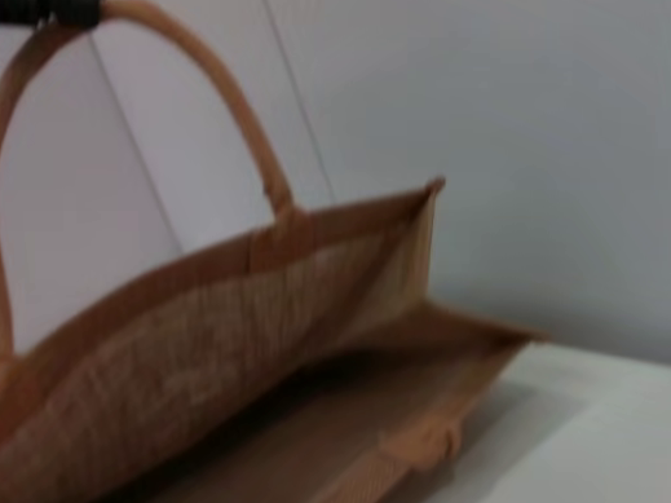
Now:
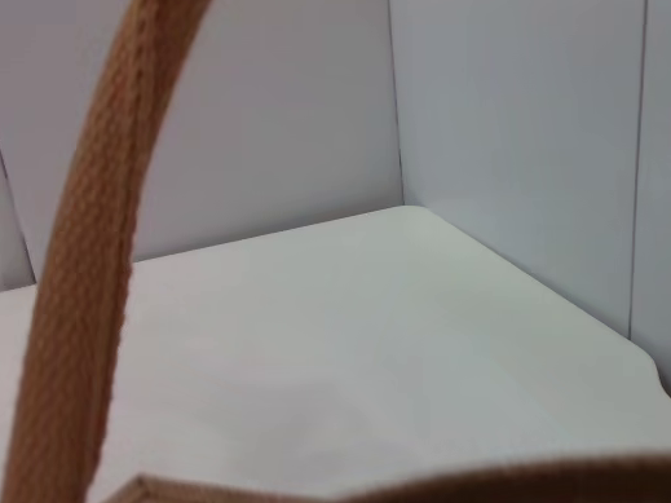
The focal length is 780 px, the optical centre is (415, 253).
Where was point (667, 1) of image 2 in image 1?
[301, 66]
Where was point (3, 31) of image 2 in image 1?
out of view
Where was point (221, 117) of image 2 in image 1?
[5, 248]
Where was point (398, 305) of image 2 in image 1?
hidden
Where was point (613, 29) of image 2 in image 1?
[279, 93]
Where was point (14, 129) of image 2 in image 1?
out of view
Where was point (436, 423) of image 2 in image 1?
hidden
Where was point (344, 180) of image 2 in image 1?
[130, 274]
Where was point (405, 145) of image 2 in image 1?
[174, 232]
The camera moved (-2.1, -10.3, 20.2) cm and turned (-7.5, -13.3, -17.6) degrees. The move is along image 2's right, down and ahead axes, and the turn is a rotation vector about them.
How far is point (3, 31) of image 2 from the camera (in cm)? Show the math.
Match in image 1: out of view, so can't triangulate
Depth ≈ 67.1 cm
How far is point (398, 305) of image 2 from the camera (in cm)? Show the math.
Match in image 1: hidden, so can't triangulate
Depth ≈ 64.0 cm
